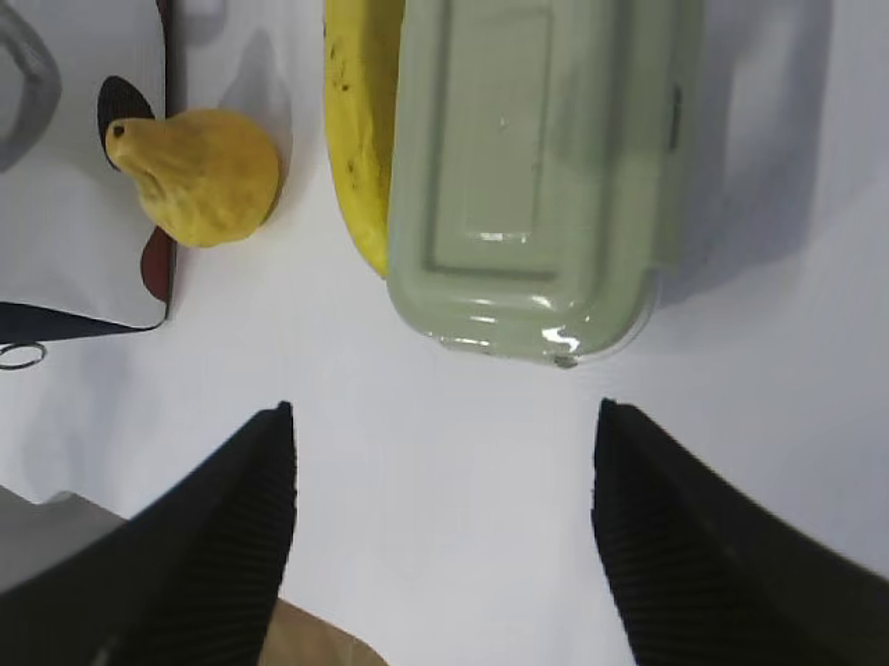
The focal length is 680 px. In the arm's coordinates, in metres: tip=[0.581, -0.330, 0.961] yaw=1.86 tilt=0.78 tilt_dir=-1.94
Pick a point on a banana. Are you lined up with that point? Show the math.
Banana: pixel (363, 28)
Where the gripper would land if lowered vertically: (698, 384)
Error right in the picture ≈ -0.130 m
Error up in the picture ≈ 0.150 m
Picture right, in the arm's axes = (cos(yaw), sin(yaw)) = (cos(1.86), sin(1.86)) = (-0.285, 0.958)
Picture up, in the arm's axes = (-sin(yaw), cos(yaw)) = (-0.958, -0.285)
Move = error right * picture right + error up * picture up = -0.130 * (-0.285, 0.958) + 0.150 * (-0.958, -0.285) = (-0.107, -0.167) m
New position = tip + move = (0.581, -0.330) + (-0.107, -0.167) = (0.474, -0.497) m
Distance to move = sqrt((-0.107)^2 + (-0.167)^2) = 0.198 m
Lined up (within 0.02 m)? 0.198 >= 0.02, so no
